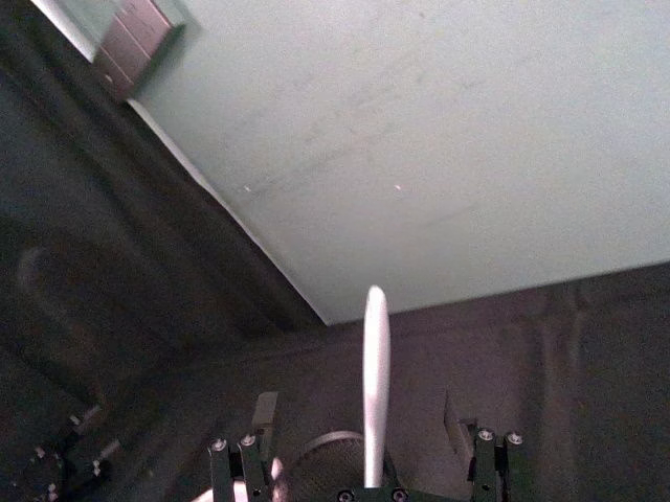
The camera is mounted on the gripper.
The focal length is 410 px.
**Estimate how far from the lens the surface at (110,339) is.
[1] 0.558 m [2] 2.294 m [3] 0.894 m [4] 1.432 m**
3

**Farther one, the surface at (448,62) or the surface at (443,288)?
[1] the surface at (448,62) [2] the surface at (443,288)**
2

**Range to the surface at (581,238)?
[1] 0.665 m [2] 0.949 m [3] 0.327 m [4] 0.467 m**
1

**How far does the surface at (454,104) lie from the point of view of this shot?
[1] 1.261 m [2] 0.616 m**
2

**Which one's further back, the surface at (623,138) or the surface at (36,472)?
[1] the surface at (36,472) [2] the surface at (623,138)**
2

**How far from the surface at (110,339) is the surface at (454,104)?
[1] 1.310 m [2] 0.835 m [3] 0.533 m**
2

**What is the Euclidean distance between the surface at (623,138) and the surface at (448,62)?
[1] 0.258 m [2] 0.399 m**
1

